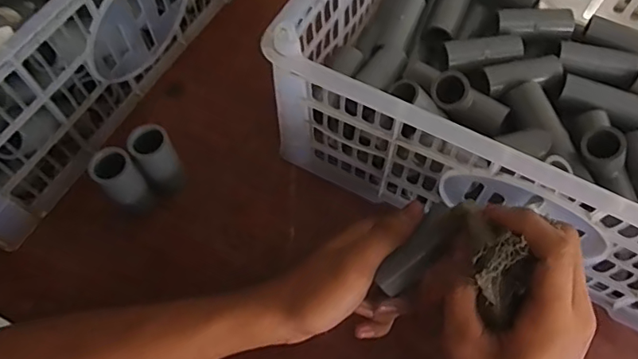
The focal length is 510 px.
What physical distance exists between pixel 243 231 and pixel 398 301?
146 mm

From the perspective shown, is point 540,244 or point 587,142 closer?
point 540,244

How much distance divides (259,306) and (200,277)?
0.303 feet

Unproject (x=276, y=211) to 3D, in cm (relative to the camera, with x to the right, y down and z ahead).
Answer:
(-3.5, 2.6, 42.8)

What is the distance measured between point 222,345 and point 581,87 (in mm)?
343

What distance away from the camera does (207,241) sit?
41.8cm

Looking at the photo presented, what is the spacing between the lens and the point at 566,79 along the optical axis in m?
0.409

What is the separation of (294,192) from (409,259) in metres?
0.134

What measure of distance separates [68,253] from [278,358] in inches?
7.19

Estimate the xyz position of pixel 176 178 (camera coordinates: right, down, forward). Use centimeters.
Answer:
(-12.0, -0.1, 43.5)

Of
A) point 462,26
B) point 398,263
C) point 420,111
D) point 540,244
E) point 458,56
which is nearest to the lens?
point 540,244

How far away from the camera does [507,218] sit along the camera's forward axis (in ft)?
0.906

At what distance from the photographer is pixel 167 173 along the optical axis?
39.2 cm

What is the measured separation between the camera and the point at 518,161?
294 millimetres

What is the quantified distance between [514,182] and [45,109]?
34.2cm

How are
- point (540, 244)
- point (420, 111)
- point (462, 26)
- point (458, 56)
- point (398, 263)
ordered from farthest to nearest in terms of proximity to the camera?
point (462, 26)
point (458, 56)
point (398, 263)
point (420, 111)
point (540, 244)

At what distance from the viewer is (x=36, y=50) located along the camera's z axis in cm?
34.9

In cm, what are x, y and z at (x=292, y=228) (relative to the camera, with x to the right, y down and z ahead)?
(-2.1, 3.9, 42.1)

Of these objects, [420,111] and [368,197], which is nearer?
[420,111]

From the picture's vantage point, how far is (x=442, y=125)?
0.998ft

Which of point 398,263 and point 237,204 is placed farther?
point 237,204

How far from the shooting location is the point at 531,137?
38.4 cm

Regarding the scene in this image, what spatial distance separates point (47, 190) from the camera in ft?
1.392
